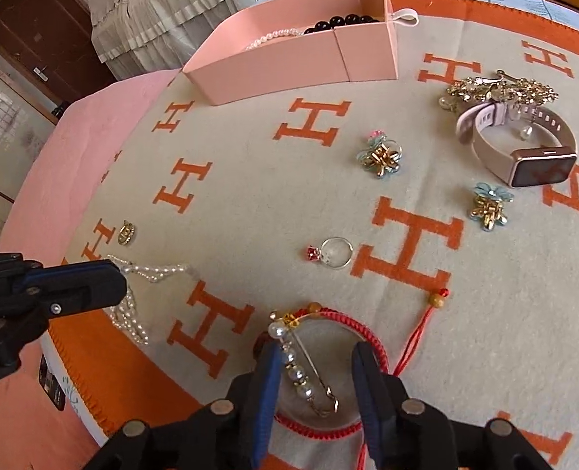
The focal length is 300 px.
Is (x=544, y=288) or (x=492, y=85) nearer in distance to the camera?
(x=544, y=288)

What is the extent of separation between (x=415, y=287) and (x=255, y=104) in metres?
0.190

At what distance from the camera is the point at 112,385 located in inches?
6.73

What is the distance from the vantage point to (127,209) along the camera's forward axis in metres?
0.245

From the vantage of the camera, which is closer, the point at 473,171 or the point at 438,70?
the point at 473,171

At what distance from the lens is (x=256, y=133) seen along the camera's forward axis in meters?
0.212

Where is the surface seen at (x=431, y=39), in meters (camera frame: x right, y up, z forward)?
(0.116, 0.177, 0.198)

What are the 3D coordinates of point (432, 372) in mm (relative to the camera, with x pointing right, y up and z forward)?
(60, -57, 105)

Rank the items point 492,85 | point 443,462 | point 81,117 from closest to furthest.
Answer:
point 443,462, point 492,85, point 81,117

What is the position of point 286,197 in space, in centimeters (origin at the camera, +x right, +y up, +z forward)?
(-0.2, 2.2, 17.4)

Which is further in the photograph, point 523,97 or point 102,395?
point 102,395

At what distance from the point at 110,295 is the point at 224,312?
6.3 cm

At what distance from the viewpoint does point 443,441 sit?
2.08 inches

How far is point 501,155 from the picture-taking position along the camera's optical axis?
0.378 ft

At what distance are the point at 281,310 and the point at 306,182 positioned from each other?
7.5 centimetres

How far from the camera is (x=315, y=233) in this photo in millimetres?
156

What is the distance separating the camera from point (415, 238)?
134mm

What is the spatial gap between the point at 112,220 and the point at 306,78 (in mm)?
213

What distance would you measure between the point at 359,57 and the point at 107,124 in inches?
33.85

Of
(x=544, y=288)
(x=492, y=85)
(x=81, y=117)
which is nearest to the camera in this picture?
(x=544, y=288)

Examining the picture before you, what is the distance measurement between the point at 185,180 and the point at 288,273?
4.87 inches

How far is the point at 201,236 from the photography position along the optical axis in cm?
18.9

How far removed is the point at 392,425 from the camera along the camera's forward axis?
0.211 feet
